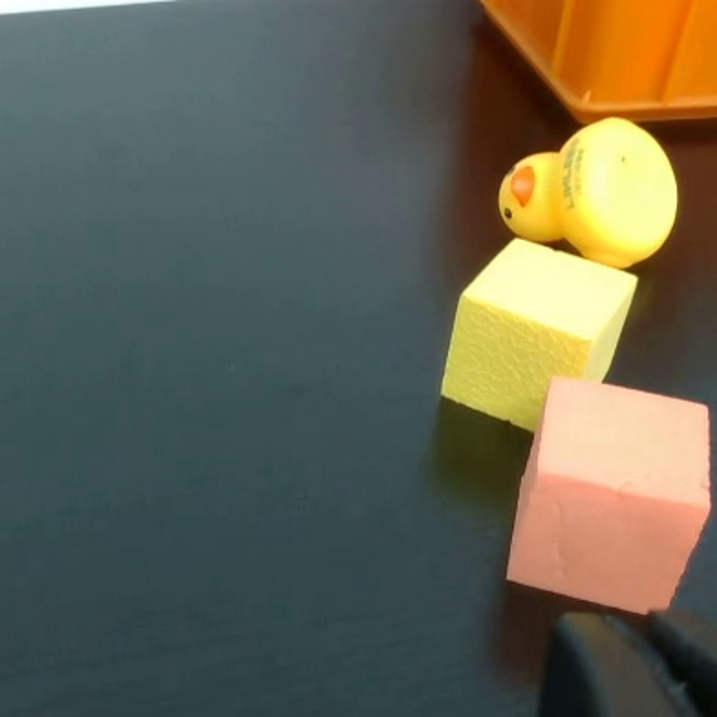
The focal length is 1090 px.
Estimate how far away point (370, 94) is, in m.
0.44
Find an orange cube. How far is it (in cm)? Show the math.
Position in the image: (609, 492)
Endpoints: (591, 600), (640, 392)
Span in the image = sqrt((640 - 591)^2 + (600 - 392)^2) = 214 px
True span ≈ 4.7 cm
Depth = focal length * true span / span in the image = 1090 * 4.7 / 214 = 23.9 cm
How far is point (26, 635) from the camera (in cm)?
23.8
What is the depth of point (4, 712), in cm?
22.4
